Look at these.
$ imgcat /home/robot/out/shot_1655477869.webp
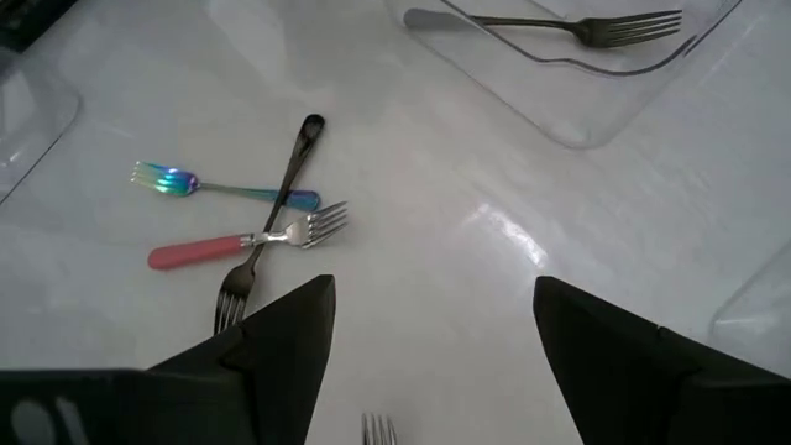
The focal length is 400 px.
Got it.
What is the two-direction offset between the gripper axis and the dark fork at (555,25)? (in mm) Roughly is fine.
right: 113 mm and up: 94 mm
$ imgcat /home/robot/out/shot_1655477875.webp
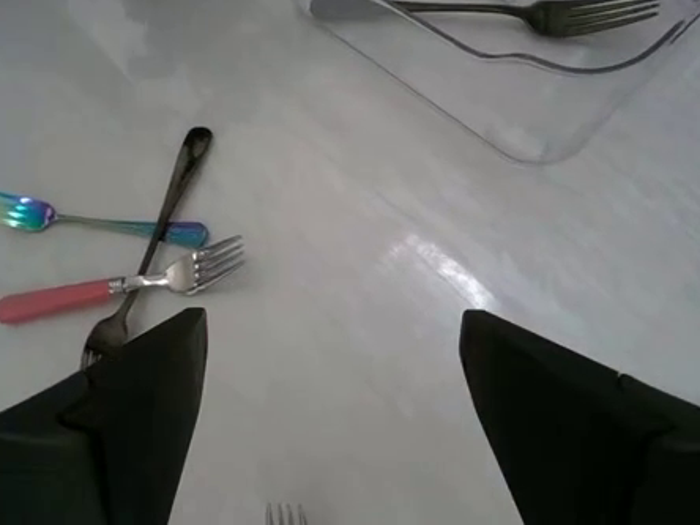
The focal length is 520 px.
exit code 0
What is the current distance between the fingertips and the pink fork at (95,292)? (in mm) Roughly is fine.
~272 mm
